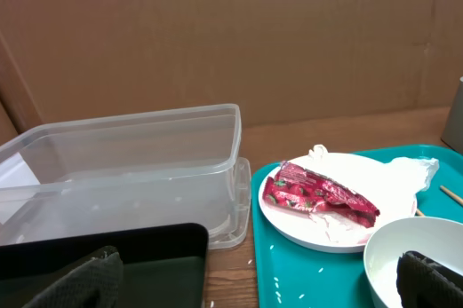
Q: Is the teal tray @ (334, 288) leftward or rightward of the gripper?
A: I'm going with right.
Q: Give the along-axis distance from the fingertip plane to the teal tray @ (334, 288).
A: About 116 millimetres along the axis.
